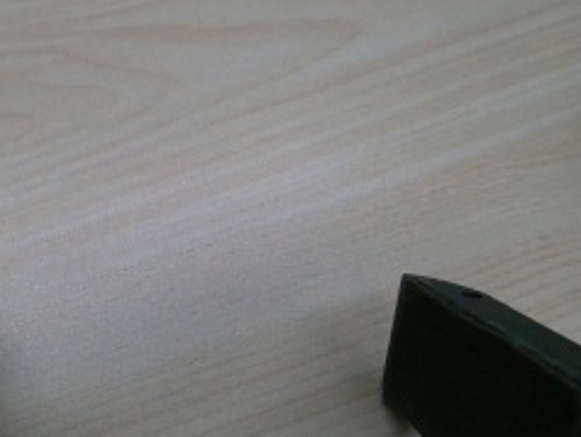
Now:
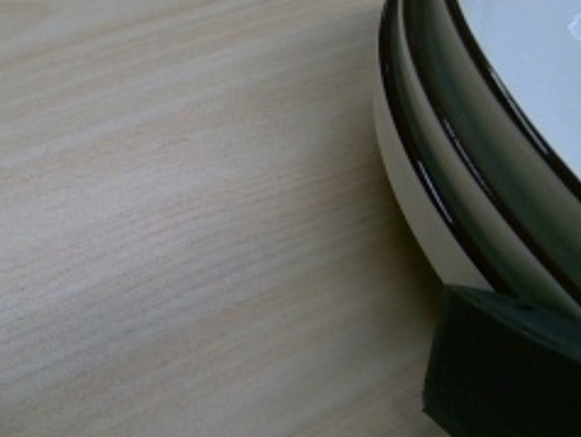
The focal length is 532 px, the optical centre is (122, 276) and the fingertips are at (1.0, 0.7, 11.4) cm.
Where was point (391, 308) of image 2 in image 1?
out of view
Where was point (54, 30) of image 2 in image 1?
[368, 49]
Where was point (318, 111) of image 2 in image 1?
out of view
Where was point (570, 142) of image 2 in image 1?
out of view
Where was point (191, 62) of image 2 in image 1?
[526, 84]
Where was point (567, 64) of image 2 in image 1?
out of view
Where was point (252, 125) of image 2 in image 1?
out of view
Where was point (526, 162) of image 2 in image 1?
out of view
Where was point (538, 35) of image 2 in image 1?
out of view
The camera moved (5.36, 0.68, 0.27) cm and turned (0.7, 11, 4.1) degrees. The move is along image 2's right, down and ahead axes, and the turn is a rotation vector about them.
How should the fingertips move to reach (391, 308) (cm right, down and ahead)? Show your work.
In image 1: out of view, so can't triangulate
Depth by eye ~ 12.0 cm
Right of the camera = (x - centre x) * depth / focal length = (391 - 122) * 12.0 / 532 = 6.1 cm
Down from the camera = (y - centre y) * depth / focal length = (308 - 276) * 12.0 / 532 = 0.7 cm
From the fingertips = (right, down, depth) - fingertips = (6.1, 0.7, 12.0) - (1.0, 0.7, 11.4) = (5.1, 0.0, 0.6) cm
Between the fingers? no
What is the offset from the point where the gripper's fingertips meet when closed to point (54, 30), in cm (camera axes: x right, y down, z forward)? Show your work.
In image 1: (368, 49)
Lens distortion: small
Without the rotation = (368, 49) rotated by (-0.7, -11, -4.1) degrees = (237, 58)
Parallax in x = 237 - 54 = 183 px
Pixels from centre = 237 - 122 = 115 px
Depth = (focal length * move right - pixels from centre * move ahead) / parallax = (532 * 5.36 - 115 * 0.27) / 183 = (2851.52 - 31.05) / 183 = 2820.47 / 183 = 15.4 cm
Right of the camera = (x - centre x) * depth / focal length = (54 - 122) * 15.4 / 532 = -2.0 cm
Down from the camera = (y - centre y) * depth / focal length = (30 - 276) * 15.4 / 532 = -7.1 cm
From the fingertips = (right, down, depth) - fingertips = (-2.0, -7.1, 15.4) - (1.0, 0.7, 11.4) = (-3.0, -7.8, 4.0) cm
Between the fingers? no
